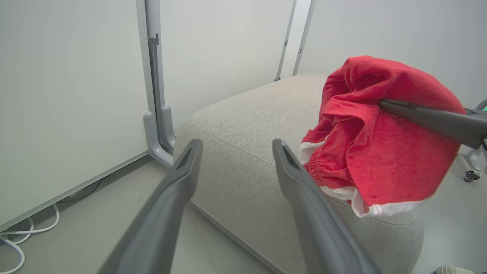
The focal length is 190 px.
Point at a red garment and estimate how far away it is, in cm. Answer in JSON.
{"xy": [377, 166], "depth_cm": 15.8}
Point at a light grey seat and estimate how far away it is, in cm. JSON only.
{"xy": [271, 112], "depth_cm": 48.8}
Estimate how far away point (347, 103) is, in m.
0.179
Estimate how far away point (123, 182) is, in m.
0.685
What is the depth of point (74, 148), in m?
0.509
